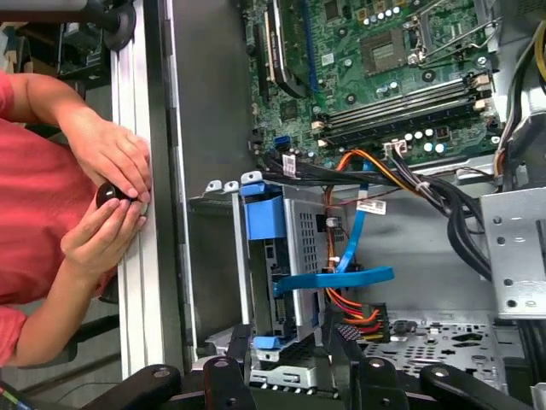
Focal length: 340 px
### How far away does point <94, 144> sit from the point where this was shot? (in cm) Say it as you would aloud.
Fifty-one centimetres

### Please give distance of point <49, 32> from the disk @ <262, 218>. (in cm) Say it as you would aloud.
Two hundred fifty-one centimetres

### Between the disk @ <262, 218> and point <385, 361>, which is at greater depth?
The disk @ <262, 218>

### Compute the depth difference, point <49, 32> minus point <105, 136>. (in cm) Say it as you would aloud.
One hundred fifty-three centimetres

